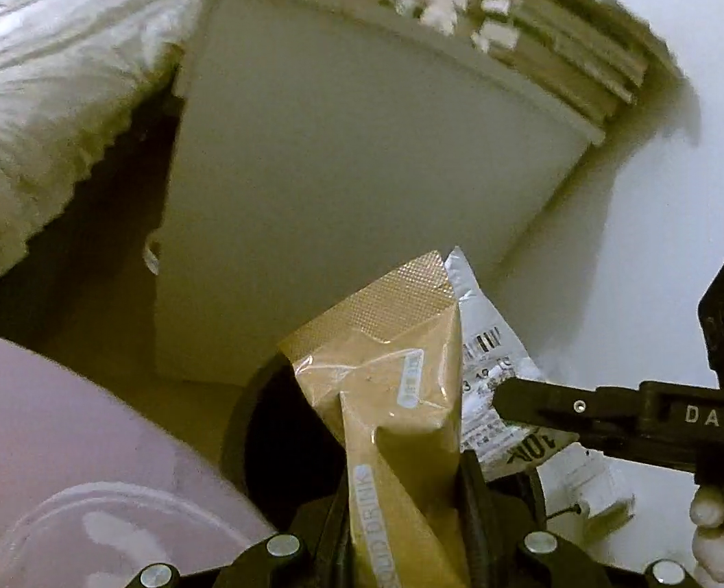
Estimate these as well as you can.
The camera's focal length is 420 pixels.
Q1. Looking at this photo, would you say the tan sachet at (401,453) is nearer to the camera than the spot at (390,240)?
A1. Yep.

